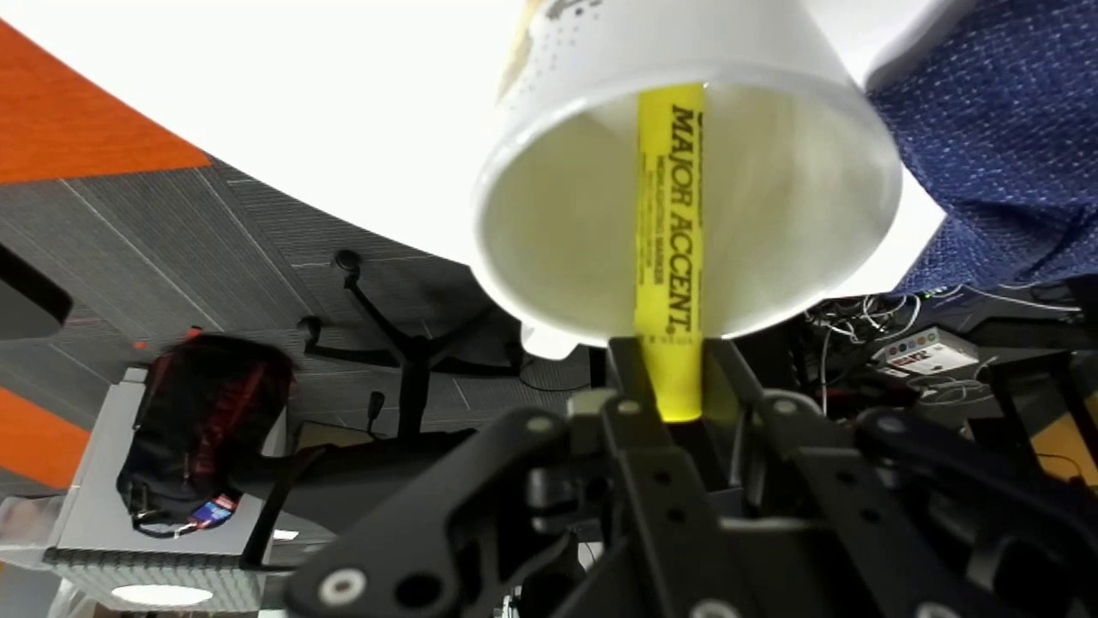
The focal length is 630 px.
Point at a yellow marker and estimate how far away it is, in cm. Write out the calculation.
Position in the image: (669, 233)
Edge pixels: (636, 255), (702, 255)
Size in pixels = 702 - 636 = 66 px
Actual size ~ 1.7 cm
Distance = focal length * actual size / size in pixels = 630 * 1.7 / 66 = 16.2 cm
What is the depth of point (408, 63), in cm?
20.0
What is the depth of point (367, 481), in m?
1.30
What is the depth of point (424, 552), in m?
0.09
